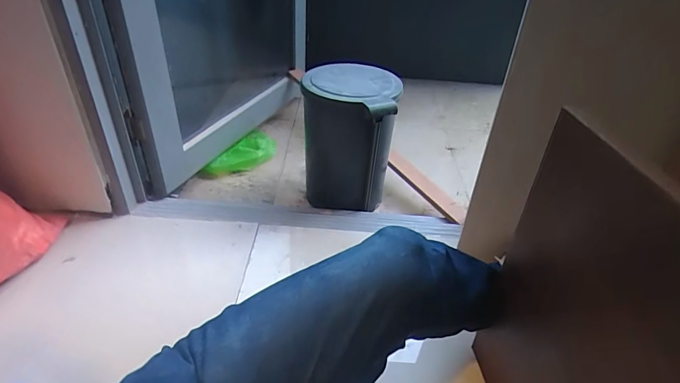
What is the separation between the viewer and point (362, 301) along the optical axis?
396mm

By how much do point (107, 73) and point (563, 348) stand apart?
1002 millimetres

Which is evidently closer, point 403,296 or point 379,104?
point 403,296

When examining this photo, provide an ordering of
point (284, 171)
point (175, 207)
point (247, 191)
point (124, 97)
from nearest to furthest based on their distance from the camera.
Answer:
point (124, 97)
point (175, 207)
point (247, 191)
point (284, 171)

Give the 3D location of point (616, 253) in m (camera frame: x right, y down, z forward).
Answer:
(0.298, 0.067, 0.434)

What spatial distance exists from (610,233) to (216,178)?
1.08 metres

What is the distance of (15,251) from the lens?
2.771 ft

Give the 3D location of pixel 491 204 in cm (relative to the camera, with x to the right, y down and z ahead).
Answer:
(31.5, 2.8, 83.7)

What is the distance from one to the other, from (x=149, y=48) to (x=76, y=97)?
22.9 cm

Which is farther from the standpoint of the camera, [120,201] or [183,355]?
[120,201]

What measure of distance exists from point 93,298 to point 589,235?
3.017 ft

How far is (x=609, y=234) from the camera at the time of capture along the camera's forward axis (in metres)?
0.43

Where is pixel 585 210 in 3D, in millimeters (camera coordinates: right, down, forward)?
(284, 22, 465)

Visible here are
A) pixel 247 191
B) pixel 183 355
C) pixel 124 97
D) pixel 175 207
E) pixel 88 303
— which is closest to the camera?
pixel 183 355

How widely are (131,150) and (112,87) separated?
0.559ft

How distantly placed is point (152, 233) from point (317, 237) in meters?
0.41

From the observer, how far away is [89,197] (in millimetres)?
1016

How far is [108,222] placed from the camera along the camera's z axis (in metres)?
1.01

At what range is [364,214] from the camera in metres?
1.12

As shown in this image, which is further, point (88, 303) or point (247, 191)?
point (247, 191)

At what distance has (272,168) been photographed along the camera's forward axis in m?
1.37

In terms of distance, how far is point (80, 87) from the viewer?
86.8 centimetres

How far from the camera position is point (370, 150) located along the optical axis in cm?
99.6
